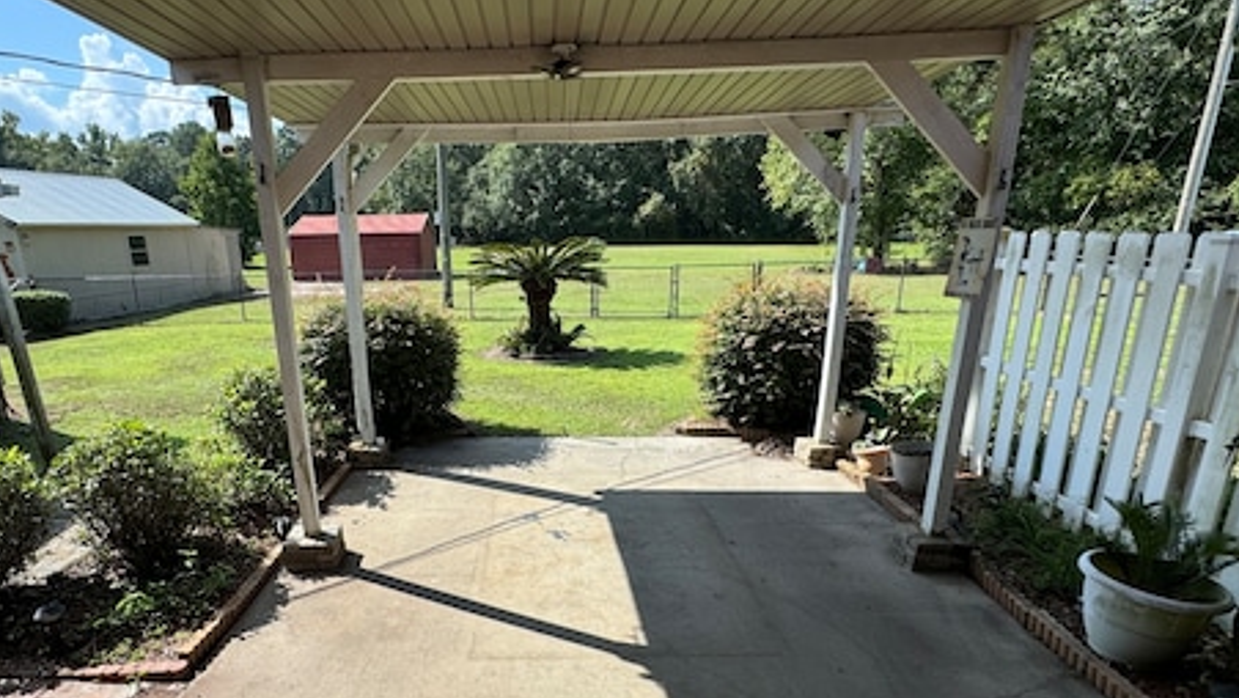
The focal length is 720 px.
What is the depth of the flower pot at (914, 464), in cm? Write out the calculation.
Endpoints: (911, 439), (911, 494)
Physical span: about 39.8 cm
Span in the image = 494 - 439 = 55 px
Distance from the camera = focal length * physical span / span in the image = 720 * 39.8 / 55 = 521.0 cm
